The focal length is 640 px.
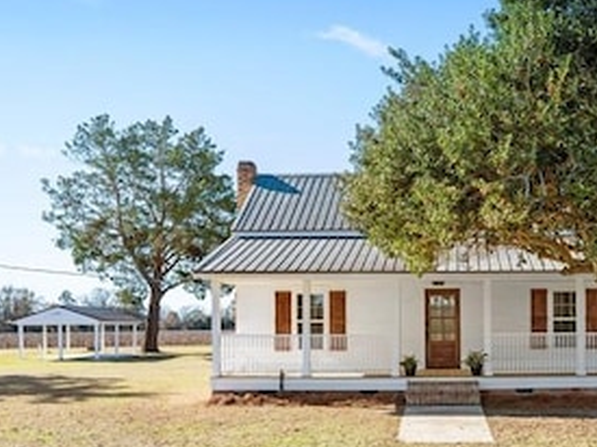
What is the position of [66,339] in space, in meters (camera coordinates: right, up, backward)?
(-14.47, -7.75, -45.00)

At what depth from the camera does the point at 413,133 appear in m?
9.68

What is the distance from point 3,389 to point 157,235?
2045 cm

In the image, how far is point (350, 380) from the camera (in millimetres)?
15388

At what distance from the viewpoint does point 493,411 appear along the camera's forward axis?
13003 mm

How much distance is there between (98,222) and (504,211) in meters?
36.0

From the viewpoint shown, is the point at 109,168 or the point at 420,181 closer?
the point at 420,181

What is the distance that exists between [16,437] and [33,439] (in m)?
0.48

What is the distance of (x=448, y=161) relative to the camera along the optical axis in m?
9.20

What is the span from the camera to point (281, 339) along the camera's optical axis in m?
17.1

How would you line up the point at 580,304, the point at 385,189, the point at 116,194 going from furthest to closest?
the point at 116,194 → the point at 580,304 → the point at 385,189

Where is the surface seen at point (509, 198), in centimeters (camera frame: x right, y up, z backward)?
(288, 37, -852)

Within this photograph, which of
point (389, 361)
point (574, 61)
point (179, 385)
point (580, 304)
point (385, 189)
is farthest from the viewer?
point (179, 385)

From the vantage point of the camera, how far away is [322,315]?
1788cm

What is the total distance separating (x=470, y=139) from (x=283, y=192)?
1404cm

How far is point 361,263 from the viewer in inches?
637

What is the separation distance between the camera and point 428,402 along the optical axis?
14.0m

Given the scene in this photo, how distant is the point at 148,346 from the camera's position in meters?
41.9

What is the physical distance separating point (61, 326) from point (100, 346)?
113 inches

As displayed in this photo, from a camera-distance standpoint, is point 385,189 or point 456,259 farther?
point 456,259

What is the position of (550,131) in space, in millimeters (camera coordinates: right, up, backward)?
(3211, 1205, -7926)

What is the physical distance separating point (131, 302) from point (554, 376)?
32847mm

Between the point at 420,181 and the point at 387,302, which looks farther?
the point at 387,302
